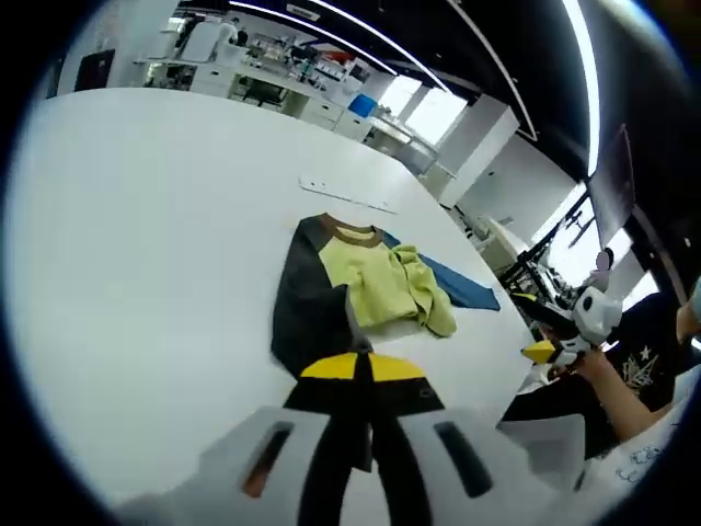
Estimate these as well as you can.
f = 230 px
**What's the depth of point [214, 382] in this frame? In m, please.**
0.156 m, roughly.

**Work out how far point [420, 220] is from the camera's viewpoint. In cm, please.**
71.4 cm or so.

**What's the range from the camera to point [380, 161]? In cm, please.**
98.7 cm, roughly.

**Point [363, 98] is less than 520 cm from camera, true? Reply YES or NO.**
YES

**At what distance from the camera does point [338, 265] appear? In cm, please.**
About 34.6 cm from the camera.

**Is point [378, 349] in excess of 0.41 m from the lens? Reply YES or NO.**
NO

